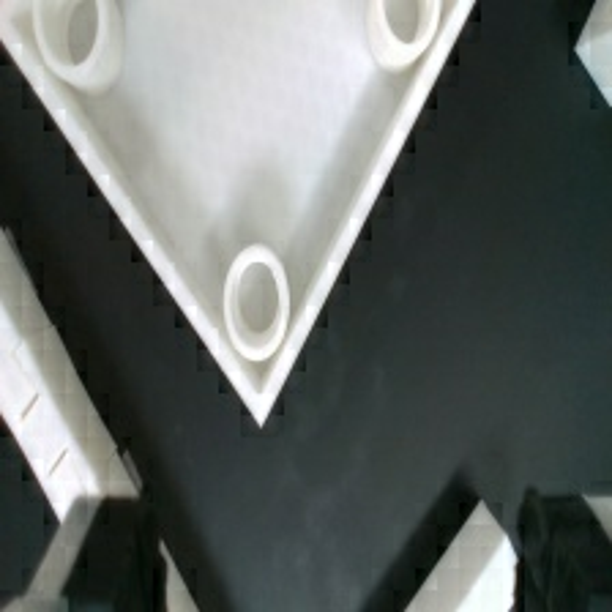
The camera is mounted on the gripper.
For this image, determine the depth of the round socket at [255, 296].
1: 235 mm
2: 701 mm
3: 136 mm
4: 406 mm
1

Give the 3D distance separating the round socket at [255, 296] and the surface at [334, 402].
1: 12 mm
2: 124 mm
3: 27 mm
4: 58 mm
4

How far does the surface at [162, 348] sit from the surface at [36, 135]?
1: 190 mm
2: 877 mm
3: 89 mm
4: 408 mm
3

